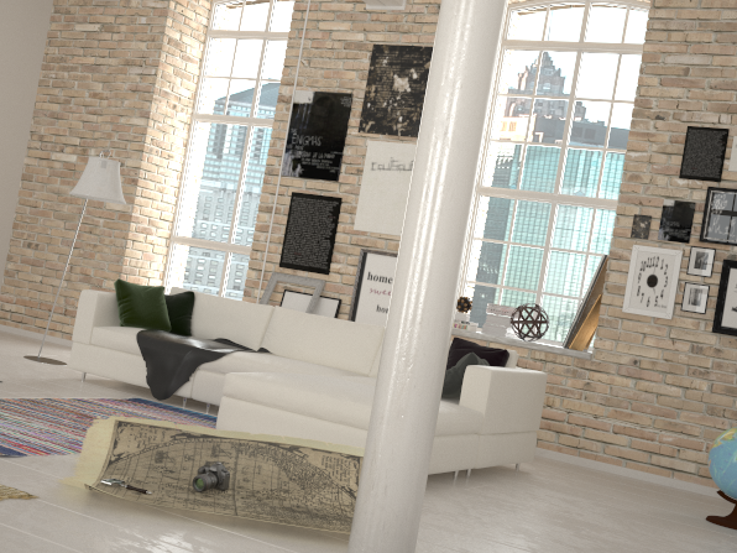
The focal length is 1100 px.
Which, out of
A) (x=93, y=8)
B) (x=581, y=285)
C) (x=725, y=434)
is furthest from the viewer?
(x=93, y=8)

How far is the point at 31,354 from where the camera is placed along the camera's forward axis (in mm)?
9358

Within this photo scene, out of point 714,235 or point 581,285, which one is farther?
point 581,285

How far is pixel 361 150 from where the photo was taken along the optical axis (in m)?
9.52

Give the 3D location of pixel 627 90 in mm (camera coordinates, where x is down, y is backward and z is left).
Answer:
(-1540, -9240, -2142)

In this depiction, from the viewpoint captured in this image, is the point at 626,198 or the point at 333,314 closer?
the point at 626,198

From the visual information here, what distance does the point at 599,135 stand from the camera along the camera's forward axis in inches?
367

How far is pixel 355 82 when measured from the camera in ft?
31.6

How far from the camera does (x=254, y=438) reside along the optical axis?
17.0ft

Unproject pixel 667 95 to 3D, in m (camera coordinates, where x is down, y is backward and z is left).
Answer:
(-1.36, -8.39, -2.24)

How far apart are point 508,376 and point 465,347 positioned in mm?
639

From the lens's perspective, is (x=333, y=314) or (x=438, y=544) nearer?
(x=438, y=544)

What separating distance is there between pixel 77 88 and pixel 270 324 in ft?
14.1

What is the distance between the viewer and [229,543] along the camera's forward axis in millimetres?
3945

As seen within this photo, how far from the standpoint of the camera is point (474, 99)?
393 centimetres

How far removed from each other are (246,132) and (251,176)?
45 cm

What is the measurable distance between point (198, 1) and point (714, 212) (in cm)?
562

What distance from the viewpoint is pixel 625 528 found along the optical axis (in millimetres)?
5855

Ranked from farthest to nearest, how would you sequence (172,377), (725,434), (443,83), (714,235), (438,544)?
(714,235) > (172,377) > (725,434) > (438,544) > (443,83)

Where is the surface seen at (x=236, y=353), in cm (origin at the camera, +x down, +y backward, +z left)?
(52, -752, 90)

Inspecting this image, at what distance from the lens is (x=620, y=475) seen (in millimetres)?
8203

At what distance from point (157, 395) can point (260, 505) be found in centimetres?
308

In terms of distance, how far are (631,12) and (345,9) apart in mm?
2440
